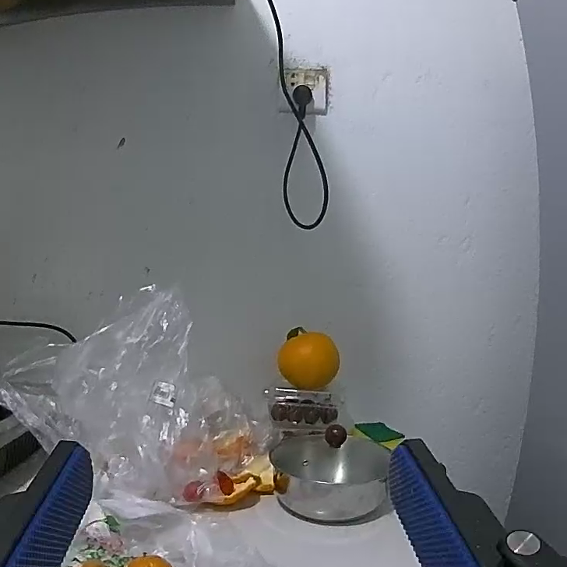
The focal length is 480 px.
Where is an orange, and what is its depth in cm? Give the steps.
Pixel: (309, 363)
Edge pixels: (292, 386), (325, 334)
Apparent size = √((325 - 292)² + (386 - 334)²) = 62 px
Physical size ≈ 9.3 cm
Distance = focal length · physical size / apparent size = 480 · 9.3 / 62 = 72.0 cm
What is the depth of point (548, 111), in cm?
54.5
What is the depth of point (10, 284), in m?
0.86
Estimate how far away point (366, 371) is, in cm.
84.5
